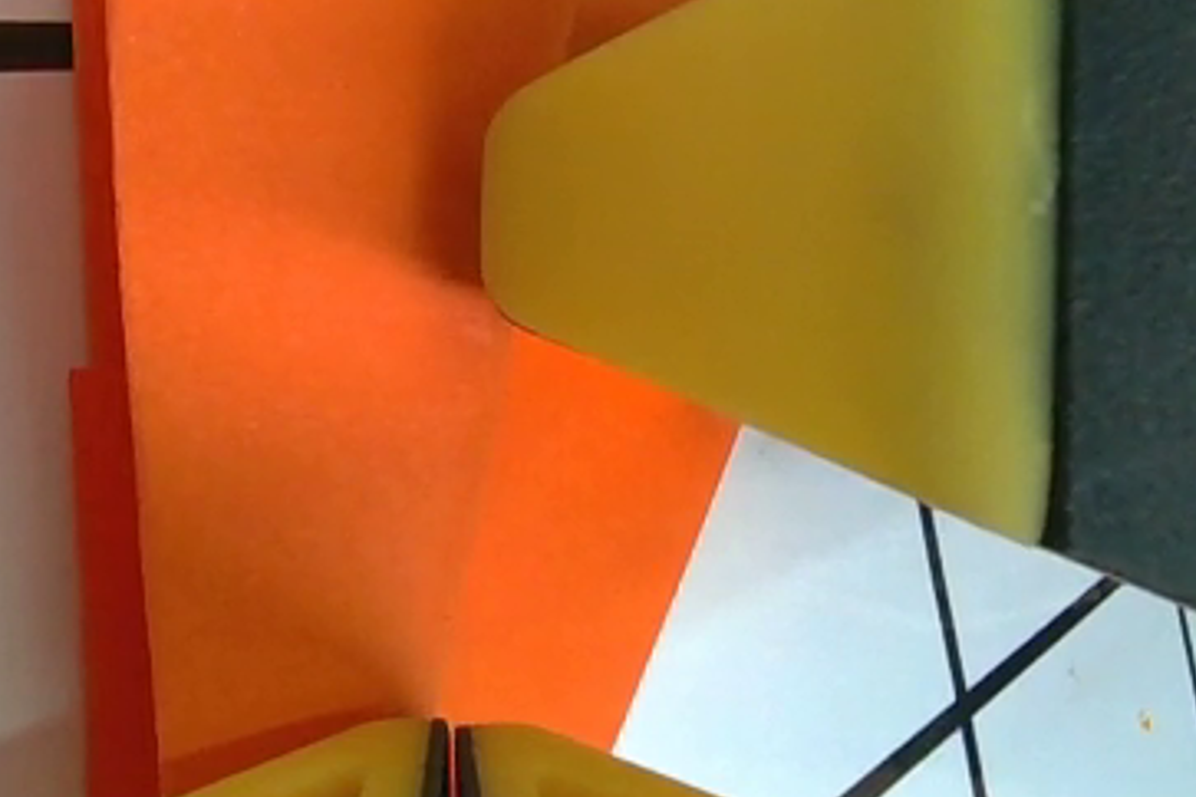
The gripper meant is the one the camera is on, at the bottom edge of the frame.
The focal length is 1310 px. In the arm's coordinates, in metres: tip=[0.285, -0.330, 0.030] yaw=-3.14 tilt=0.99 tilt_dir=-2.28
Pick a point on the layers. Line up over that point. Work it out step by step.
Layers: at (311, 169)
Spot straight below the gripper: (270, 757)
Error right in the picture ≈ -0.010 m (measured parallel to the ground, though from here the point appears right of the landing spot)
Error up in the picture ≈ 0.045 m
Picture right, in the arm's axes = (cos(yaw), sin(yaw)) = (cos(-3.14), sin(-3.14)) = (-1.000, -0.002)
Picture up, in the arm's axes = (-sin(yaw), cos(yaw)) = (0.002, -1.000)
Move = error right × picture right + error up × picture up = -0.010 × (-1.000, -0.002) + 0.045 × (0.002, -1.000) = (0.010, -0.045) m
Target = tip + move = (0.285, -0.330) + (0.010, -0.045) = (0.295, -0.375) m
Length of the move = √(0.010² + (-0.045)²) = 0.046 m
Lined up before moving (within 0.02 m)? 0.046 ≥ 0.02, so no
